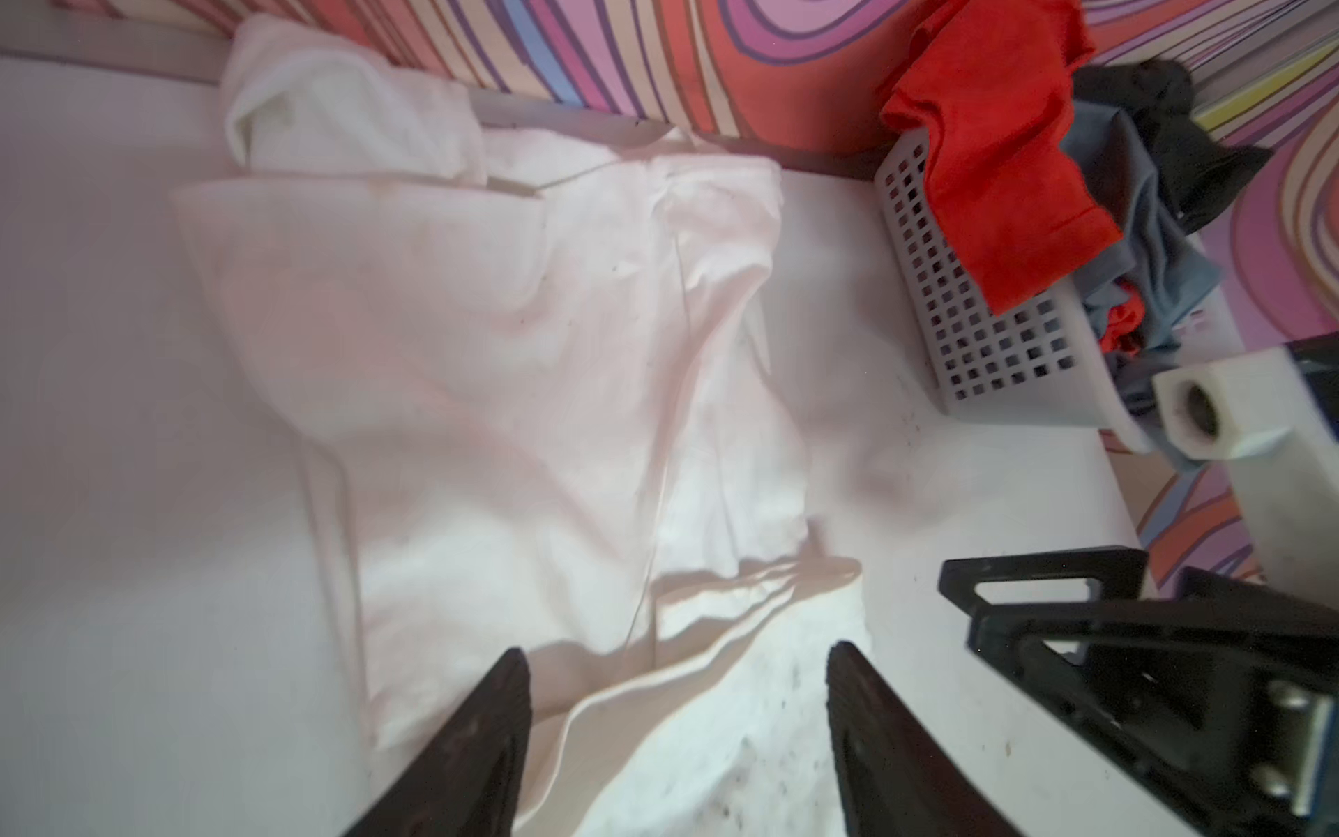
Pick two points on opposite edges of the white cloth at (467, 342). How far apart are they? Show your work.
Actual span ≈ 25.9 cm
Opposite edges: (280, 413), (778, 226)
Apparent span = √((778 - 280)² + (413 - 226)²) = 532 px
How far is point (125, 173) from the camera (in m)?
0.15
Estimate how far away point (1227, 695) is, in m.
0.14
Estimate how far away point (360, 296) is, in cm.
17.4
